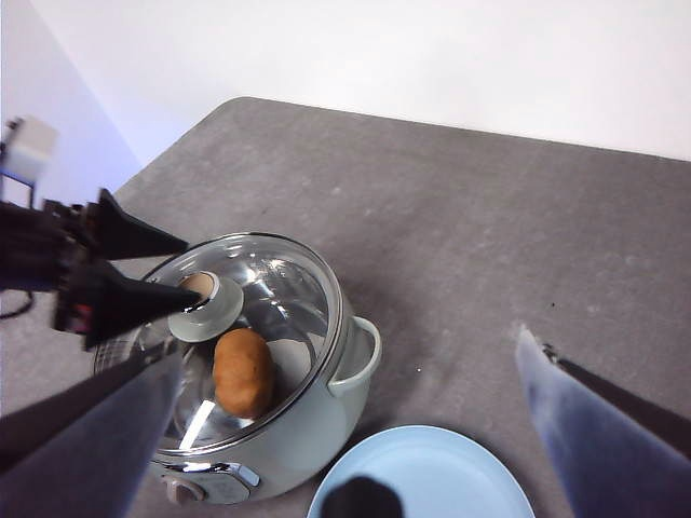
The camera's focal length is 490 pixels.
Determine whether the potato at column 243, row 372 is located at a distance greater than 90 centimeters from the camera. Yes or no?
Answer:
no
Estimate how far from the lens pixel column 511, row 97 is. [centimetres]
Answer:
about 73.8 centimeters
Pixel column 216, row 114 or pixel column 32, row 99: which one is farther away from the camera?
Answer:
pixel column 32, row 99
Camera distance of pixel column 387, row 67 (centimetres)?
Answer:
about 82.4 centimeters
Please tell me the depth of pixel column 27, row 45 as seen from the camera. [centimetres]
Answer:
about 123.1 centimeters
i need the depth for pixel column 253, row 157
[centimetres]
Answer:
about 90.7 centimeters
